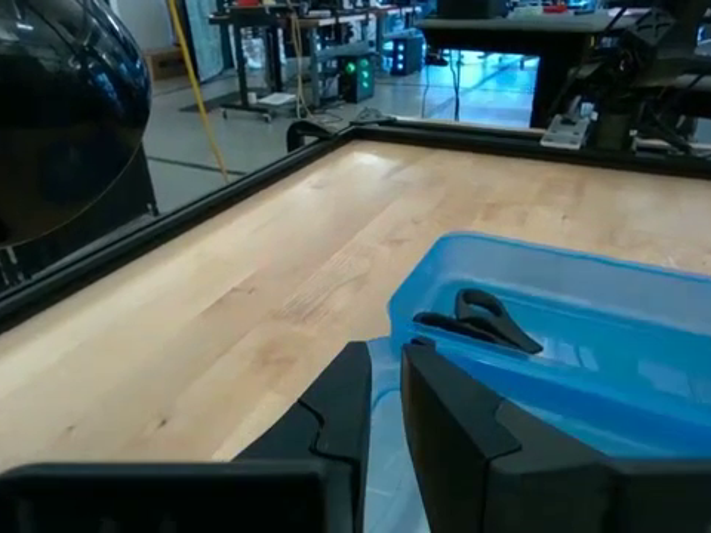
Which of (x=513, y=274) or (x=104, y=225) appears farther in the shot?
(x=104, y=225)

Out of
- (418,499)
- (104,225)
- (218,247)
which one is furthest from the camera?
(104,225)

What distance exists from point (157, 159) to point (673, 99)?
3411 millimetres

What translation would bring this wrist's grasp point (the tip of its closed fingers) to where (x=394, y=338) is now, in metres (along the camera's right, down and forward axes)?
(0.019, 0.024, 0.188)

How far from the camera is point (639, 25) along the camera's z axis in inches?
22.41

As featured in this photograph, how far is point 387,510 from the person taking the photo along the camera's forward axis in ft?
0.729

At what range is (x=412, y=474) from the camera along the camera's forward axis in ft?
0.787

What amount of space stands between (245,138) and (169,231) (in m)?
3.699

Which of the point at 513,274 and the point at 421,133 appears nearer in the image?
the point at 513,274

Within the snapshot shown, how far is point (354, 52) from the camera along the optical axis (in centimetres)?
453.2

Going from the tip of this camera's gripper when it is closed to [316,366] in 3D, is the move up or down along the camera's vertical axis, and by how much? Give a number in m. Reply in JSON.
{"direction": "down", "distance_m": 0.045}

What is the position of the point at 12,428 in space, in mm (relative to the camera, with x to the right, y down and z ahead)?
(-199, 94, 266)

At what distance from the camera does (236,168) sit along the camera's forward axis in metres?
3.319

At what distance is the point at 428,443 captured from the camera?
3.29 inches

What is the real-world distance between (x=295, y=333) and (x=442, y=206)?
0.272 m

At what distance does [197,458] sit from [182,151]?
379.5 cm

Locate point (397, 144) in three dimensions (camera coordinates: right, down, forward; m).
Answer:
(0.066, -0.194, 0.770)

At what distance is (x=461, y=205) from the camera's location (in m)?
0.545

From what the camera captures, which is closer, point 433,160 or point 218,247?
point 218,247

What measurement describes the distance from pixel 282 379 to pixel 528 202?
374 millimetres

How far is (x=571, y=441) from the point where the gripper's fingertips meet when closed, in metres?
0.051

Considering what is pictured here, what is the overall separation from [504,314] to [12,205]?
11.69 inches

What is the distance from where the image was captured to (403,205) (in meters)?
0.548

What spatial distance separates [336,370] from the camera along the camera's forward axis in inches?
3.51

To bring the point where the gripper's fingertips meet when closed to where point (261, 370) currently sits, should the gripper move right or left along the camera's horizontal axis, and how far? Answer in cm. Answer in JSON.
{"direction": "left", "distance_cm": 6.7}

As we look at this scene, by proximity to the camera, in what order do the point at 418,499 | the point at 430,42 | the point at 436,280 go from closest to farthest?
the point at 418,499, the point at 436,280, the point at 430,42

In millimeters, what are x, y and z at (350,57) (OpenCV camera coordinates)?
(-54, -1990, 4569)
